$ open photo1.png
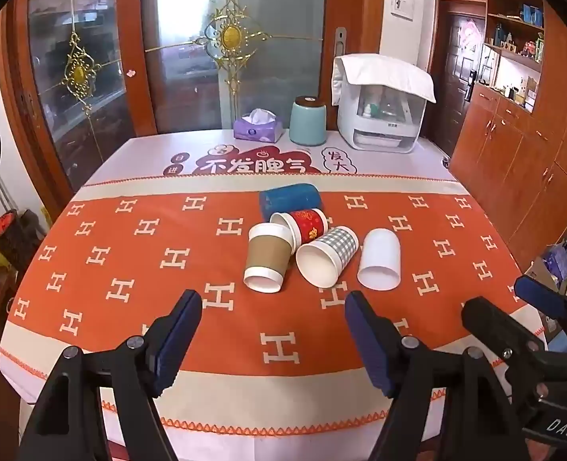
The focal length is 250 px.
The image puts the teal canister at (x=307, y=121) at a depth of 65.7 cm.
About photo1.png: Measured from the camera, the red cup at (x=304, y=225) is 38.4 cm away.
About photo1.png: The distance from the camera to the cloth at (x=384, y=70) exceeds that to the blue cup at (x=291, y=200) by 10.0 cm.
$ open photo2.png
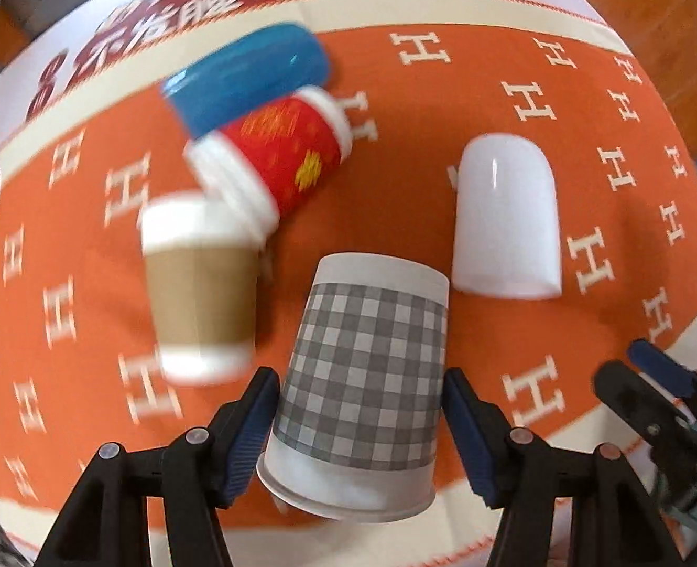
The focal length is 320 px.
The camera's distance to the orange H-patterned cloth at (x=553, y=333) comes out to 20.0 cm.
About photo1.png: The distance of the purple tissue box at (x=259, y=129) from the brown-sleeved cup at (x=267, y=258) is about 49.8 cm.
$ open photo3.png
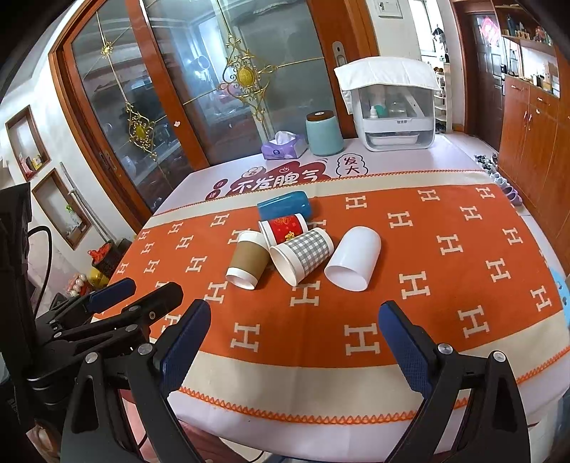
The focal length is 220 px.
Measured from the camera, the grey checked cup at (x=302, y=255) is 32.6 cm away.
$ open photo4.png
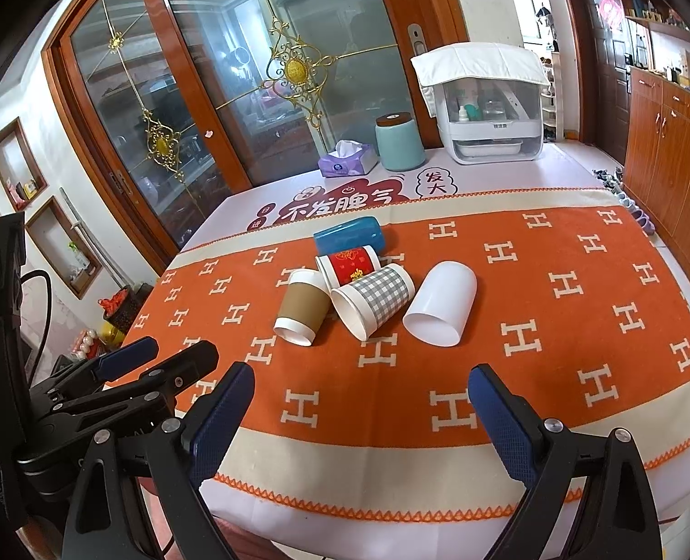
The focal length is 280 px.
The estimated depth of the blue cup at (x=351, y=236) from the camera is 42.5 cm.
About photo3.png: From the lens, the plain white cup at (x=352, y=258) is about 29.9 cm away.
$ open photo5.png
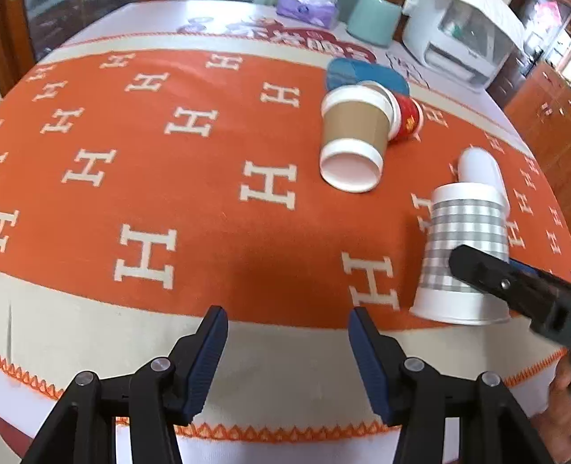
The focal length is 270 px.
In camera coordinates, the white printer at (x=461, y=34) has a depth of 43.3 cm.
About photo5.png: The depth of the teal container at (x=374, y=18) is 45.6 cm.
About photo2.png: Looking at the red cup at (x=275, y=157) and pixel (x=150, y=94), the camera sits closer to the red cup at (x=275, y=157).
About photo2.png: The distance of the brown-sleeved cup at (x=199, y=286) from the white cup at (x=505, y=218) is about 15.7 cm.
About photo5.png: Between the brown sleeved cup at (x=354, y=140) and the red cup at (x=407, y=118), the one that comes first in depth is the brown sleeved cup.
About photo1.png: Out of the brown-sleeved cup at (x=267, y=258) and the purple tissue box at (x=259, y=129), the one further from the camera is the purple tissue box.
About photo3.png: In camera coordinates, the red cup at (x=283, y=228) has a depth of 38.3 cm.
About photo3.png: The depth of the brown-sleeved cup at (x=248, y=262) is 35.4 cm.
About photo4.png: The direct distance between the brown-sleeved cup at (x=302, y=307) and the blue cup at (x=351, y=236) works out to 14.1 cm.
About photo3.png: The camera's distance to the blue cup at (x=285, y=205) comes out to 43.3 cm.
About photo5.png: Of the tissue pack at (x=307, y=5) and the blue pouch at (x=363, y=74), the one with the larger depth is the tissue pack.
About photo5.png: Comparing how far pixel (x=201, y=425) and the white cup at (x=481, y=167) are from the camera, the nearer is pixel (x=201, y=425).
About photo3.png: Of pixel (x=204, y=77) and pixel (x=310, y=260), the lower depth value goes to pixel (x=310, y=260).
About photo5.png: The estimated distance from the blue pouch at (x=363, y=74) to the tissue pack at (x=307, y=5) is 38.7 cm.
